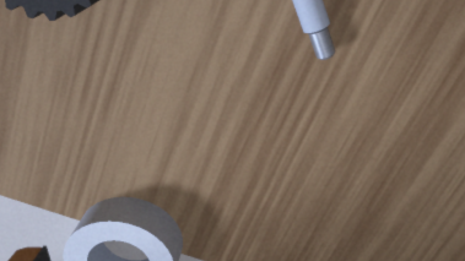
Prompt: What side-to-side motion aligns the claw with the spot at pixel (383, 202)? No need to be exact. Reply in plain English.
Response: Taken left-right from the claw, the spot at pixel (383, 202) is located 4 cm to the right.

Prompt: Along the approach direction, how far is the plug at (308, 3) past the fingertips? No need to be exact. Reply in plain English.
Response: The plug at (308, 3) lies ahead of the gripper tips, along the gripper axis, by 11 cm.

